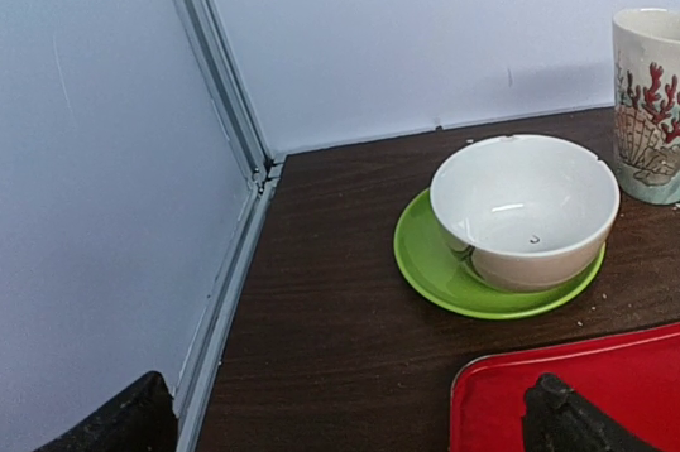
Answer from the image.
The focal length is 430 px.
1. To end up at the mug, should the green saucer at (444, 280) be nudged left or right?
right
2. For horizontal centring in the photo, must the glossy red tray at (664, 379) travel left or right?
left
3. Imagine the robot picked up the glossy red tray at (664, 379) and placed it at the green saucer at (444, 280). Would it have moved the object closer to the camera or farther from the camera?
farther
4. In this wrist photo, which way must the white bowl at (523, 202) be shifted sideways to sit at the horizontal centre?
left
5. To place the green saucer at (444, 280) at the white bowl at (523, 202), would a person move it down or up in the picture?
up
